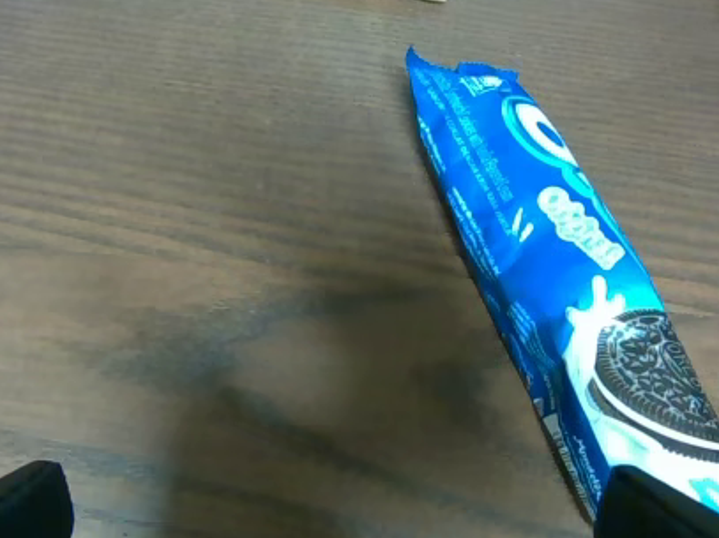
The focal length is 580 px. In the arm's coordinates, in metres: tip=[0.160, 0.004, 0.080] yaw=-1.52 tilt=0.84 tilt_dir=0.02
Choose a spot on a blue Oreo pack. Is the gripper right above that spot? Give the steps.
Blue Oreo pack: at (566, 288)
Where the gripper would land: (312, 508)
Offset right in the image ≈ 0.073 m
Offset up in the image ≈ 0.061 m
Image right, in the arm's axes = (cos(yaw), sin(yaw)) = (cos(-1.52), sin(-1.52)) = (0.051, -0.999)
Image up, in the arm's axes = (-sin(yaw), cos(yaw)) = (0.999, 0.051)
Move = offset right × image right + offset up × image up = 0.073 × (0.051, -0.999) + 0.061 × (0.999, 0.051) = (0.065, -0.070) m
New position = tip + move = (0.160, 0.004) + (0.065, -0.070) = (0.225, -0.066) m
Distance to move = √(0.065² + (-0.070)²) = 0.096 m
Lined up (within 0.02 m)? 0.096 ≥ 0.02, so no
